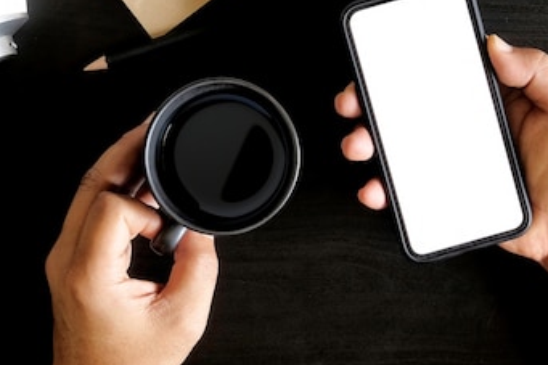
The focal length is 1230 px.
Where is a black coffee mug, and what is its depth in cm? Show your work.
Location: (219, 159)
Edge pixels: (158, 253), (264, 90)
Apparent size = √((264 − 158)² + (253 − 90)²) = 194 px
Physical size ≈ 10.0 cm
Depth = focal length × physical size / apparent size = 1230 × 10.0 / 194 = 63.4 cm
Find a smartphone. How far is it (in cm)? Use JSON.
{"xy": [436, 118], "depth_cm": 64.6}
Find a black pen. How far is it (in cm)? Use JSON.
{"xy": [192, 32], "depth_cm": 67.6}
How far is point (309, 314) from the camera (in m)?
0.695
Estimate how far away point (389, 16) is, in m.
0.640
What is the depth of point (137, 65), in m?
0.690
